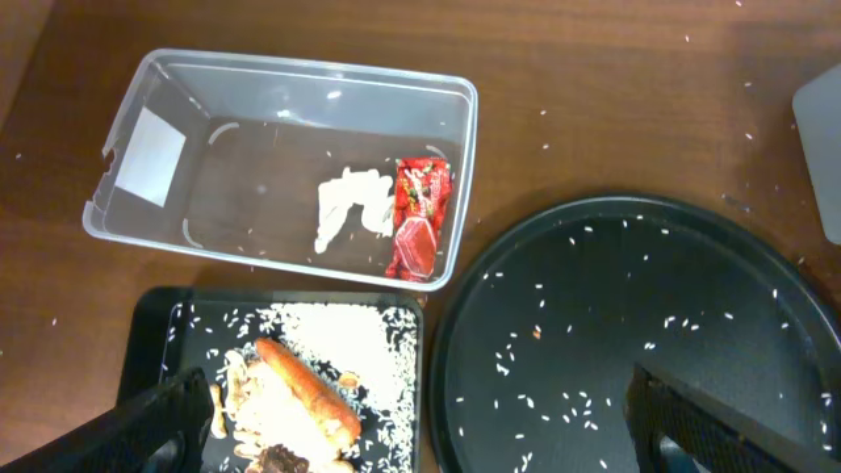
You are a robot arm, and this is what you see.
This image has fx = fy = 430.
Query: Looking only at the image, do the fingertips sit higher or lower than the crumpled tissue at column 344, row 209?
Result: In the image, the fingertips appear lower than the crumpled tissue at column 344, row 209.
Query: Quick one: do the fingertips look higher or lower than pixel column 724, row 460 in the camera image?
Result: The fingertips are higher in the camera image.
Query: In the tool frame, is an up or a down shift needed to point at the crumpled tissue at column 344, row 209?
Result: It's down.
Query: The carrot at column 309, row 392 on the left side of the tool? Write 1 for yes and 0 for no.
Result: 1
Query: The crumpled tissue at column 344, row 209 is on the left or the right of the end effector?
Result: Going by the photo, left.
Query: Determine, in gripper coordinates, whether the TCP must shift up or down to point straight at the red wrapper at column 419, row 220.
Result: Go down.
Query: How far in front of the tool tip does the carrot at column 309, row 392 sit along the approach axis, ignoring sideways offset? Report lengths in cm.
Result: About 20.8 cm along the axis.
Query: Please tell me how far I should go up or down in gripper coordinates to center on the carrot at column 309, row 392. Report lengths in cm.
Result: It's 21.7 cm down in the gripper's frame.
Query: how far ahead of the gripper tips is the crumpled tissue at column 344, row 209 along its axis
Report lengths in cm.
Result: Approximately 34.2 cm.
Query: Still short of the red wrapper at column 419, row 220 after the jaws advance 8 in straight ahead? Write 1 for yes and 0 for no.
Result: 1
